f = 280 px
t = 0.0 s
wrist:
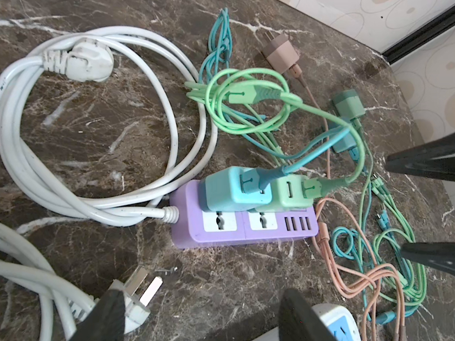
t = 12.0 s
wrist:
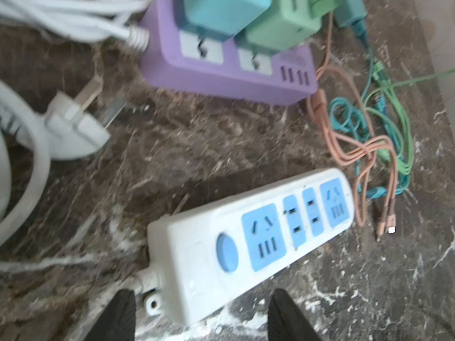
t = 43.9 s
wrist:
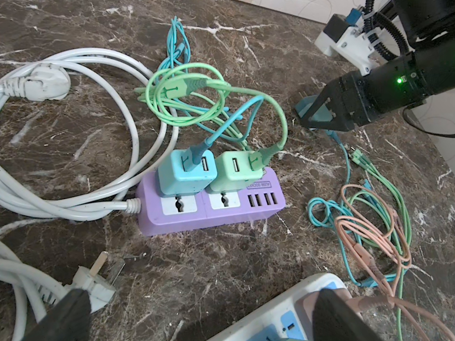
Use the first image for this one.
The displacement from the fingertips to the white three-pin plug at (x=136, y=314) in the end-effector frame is 0.039 metres left, 0.080 metres down and 0.052 metres forward.
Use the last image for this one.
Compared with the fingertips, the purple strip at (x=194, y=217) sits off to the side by 0.003 metres left.
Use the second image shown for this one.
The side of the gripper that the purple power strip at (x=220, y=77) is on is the right.
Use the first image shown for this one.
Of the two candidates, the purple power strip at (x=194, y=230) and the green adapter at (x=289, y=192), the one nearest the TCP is the purple power strip.
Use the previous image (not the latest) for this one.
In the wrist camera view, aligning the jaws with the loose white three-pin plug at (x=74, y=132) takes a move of 0.058 metres left and 0.035 metres up.
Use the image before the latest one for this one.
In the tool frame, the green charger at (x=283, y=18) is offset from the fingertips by 0.053 metres right, 0.079 metres up and 0.121 metres forward.
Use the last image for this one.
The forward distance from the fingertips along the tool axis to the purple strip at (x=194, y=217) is 0.138 metres.
